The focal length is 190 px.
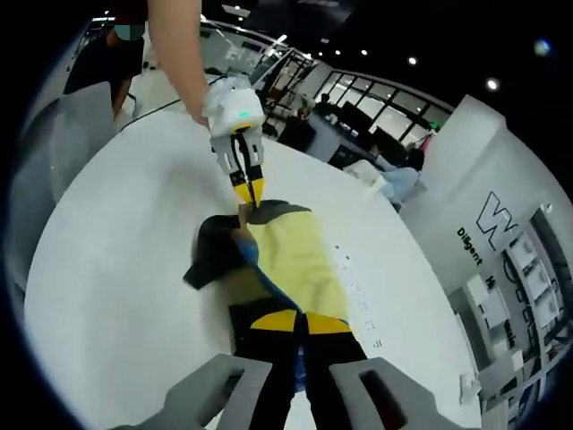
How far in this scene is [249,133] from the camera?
10.46 inches

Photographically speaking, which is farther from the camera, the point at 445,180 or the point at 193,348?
the point at 445,180

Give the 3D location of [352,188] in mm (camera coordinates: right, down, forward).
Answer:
(229, -149, 760)

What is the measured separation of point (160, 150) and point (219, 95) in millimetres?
271

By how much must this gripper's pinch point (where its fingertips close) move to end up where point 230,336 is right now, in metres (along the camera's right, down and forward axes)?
(-0.091, 0.078, 0.062)

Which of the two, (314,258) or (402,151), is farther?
(402,151)

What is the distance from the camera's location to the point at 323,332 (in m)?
0.082

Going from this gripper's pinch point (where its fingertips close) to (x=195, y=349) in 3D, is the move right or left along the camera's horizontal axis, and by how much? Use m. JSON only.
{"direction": "left", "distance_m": 0.124}

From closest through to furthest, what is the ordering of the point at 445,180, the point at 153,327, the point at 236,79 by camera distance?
the point at 153,327 < the point at 236,79 < the point at 445,180

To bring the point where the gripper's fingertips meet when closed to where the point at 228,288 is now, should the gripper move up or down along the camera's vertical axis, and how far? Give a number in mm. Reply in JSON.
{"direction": "down", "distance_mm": 30}

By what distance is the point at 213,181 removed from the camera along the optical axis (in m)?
0.358

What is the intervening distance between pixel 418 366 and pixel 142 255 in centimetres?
56.6

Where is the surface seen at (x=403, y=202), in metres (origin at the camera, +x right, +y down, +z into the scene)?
(1.309, -0.267, 2.084)

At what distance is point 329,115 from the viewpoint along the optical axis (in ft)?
7.829

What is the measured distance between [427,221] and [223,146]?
254.6 cm

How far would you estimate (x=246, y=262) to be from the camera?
0.272 meters

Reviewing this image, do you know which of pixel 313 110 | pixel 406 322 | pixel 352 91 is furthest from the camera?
pixel 352 91

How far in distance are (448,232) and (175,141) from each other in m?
2.651

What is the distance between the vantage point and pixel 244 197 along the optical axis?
0.297 metres

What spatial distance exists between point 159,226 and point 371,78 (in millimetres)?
5653

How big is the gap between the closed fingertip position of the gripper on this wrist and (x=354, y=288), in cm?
25.9

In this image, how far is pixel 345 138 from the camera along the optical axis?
2.042 m

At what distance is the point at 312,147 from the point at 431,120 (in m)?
2.473

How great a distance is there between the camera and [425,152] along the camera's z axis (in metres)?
1.984

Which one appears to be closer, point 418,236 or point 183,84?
point 183,84

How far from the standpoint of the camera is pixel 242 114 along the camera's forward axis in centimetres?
19.8

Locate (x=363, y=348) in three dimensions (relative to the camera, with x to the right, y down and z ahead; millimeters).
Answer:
(114, 213, 261)
